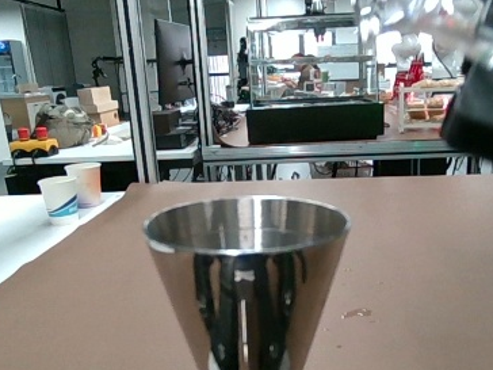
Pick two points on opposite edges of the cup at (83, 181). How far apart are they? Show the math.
Physical size ≈ 9.5 cm
Edge pixels: (83, 163), (83, 208)
Apparent size = 208 - 163 = 45 px
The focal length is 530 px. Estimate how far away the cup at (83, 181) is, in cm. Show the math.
Depth = focal length × physical size / apparent size = 530 × 9.5 / 45 = 111.9 cm
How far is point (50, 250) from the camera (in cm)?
82.5
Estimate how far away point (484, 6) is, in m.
0.187
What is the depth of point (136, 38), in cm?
112.6
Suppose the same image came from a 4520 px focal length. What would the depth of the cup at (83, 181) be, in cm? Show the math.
Depth = focal length × physical size / apparent size = 4520 × 9.5 / 45 = 954.2 cm
